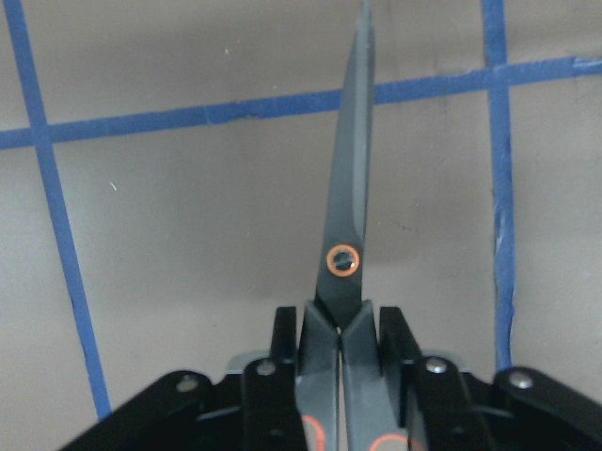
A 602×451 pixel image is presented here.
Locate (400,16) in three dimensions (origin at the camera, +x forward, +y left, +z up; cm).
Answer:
(22.2, -4.8, 10.6)

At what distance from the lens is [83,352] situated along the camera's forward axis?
26.5 cm

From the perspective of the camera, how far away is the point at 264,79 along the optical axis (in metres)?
0.232

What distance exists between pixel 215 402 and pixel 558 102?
22.0 cm

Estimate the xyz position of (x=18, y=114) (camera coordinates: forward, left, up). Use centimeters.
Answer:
(24.6, 16.3, 6.3)

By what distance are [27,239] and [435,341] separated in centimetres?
24.5

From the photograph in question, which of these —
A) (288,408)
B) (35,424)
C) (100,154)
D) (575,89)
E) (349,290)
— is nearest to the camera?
(288,408)

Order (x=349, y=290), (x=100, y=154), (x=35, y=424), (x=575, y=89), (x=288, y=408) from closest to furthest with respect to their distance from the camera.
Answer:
(x=288, y=408) < (x=349, y=290) < (x=575, y=89) < (x=100, y=154) < (x=35, y=424)

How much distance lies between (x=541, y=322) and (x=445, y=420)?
183 mm

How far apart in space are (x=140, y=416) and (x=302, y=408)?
0.168ft

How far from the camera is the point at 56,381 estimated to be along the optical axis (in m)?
0.270

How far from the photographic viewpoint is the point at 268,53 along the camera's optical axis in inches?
9.04

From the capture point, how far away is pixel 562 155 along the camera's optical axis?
22.7cm

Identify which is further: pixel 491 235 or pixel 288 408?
pixel 491 235

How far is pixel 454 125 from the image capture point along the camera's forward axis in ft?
0.746

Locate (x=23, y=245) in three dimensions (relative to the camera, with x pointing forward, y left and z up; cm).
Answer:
(25.8, 16.8, -1.3)

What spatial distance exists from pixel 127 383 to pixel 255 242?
0.119 m

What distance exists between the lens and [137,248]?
25.2 cm

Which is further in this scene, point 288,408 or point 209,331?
point 209,331

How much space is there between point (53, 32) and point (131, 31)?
0.045 metres

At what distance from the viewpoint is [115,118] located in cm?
24.2

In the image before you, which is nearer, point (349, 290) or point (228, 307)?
point (349, 290)

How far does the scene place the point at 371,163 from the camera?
9.14 inches
